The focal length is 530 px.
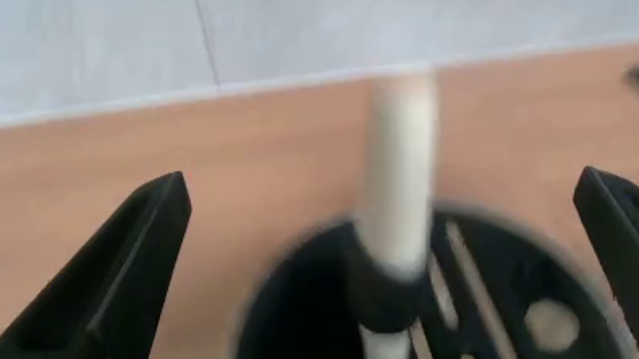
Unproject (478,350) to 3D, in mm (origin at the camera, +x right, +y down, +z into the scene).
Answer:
(60, 64, 191)

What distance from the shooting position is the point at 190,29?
2.143 ft

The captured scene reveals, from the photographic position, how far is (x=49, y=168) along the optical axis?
58.0cm

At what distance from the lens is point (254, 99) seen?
658 mm

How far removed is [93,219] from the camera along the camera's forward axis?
0.521 metres

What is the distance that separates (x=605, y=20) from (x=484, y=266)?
1.939ft

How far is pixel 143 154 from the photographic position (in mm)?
597

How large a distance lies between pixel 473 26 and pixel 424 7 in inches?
3.18

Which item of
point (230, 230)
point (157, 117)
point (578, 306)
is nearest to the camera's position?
point (578, 306)

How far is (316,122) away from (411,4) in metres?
0.203

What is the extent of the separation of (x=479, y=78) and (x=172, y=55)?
379mm

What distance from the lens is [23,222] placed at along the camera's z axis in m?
0.522

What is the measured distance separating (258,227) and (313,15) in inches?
11.75

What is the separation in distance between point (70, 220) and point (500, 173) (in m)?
0.411

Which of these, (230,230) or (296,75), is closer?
(230,230)

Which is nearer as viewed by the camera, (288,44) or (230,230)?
(230,230)

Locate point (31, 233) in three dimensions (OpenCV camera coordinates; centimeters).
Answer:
(-27.6, 5.2, 51.1)

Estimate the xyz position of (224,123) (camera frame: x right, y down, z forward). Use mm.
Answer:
(-112, -65, 631)

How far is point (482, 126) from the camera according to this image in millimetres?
527

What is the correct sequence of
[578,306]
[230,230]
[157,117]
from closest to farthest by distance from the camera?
[578,306], [230,230], [157,117]

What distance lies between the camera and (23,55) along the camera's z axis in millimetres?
639

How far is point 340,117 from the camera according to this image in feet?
2.069
